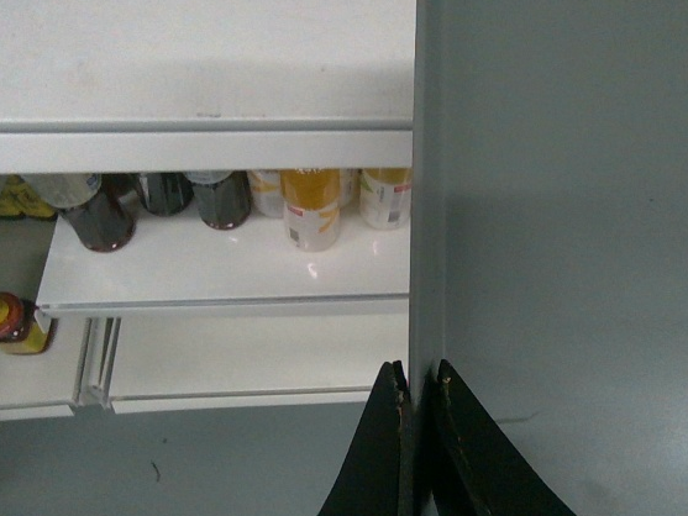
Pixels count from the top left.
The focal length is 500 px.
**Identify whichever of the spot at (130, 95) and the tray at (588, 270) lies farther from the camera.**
Farther: the spot at (130, 95)

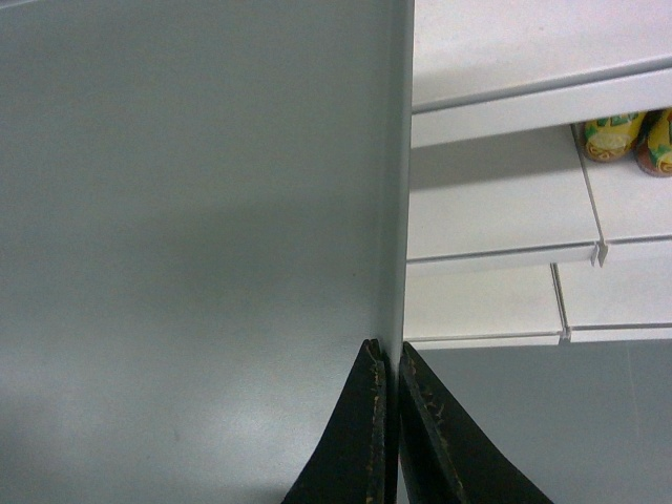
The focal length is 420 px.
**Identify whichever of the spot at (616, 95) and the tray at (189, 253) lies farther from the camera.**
Farther: the spot at (616, 95)

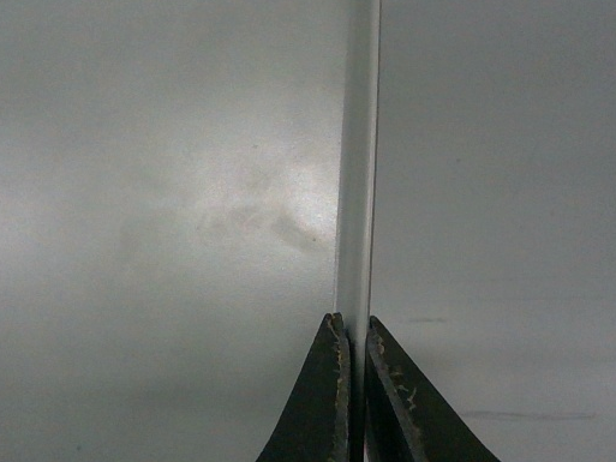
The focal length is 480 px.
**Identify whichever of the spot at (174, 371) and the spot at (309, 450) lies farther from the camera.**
Farther: the spot at (174, 371)

